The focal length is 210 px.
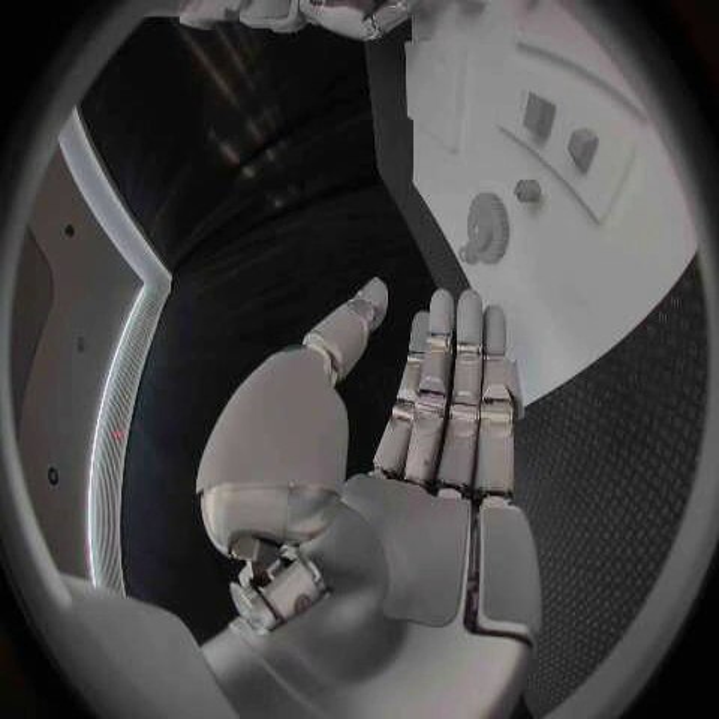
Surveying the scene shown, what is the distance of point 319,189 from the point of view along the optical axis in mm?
1118

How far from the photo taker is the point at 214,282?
1.065 metres

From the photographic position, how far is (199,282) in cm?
110.0

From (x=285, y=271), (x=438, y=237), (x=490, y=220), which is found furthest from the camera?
(x=285, y=271)

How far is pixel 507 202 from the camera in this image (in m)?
0.135

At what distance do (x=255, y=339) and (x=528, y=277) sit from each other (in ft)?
3.132

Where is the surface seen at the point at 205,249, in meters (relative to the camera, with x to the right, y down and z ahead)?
(-1.192, -0.668, 1.196)

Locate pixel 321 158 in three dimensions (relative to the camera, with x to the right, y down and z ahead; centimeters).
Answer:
(-24.8, -96.9, 98.7)

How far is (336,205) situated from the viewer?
3.677 ft

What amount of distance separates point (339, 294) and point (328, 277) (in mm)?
101

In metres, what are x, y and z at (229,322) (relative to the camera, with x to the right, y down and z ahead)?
(-0.685, -0.150, 0.917)

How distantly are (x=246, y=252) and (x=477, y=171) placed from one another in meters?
1.337

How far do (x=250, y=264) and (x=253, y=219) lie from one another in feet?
1.124

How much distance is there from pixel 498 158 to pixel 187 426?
4.000 ft

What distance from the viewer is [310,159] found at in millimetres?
982

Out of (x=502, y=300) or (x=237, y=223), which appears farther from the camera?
(x=237, y=223)

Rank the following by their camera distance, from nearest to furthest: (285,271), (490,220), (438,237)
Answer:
(490,220) → (438,237) → (285,271)

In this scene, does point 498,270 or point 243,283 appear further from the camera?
point 243,283

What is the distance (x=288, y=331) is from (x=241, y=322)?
11.33 inches

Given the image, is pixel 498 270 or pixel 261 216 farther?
pixel 261 216

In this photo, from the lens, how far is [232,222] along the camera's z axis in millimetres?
1134

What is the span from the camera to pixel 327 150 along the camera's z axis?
96.1 centimetres

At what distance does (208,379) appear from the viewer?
0.817m
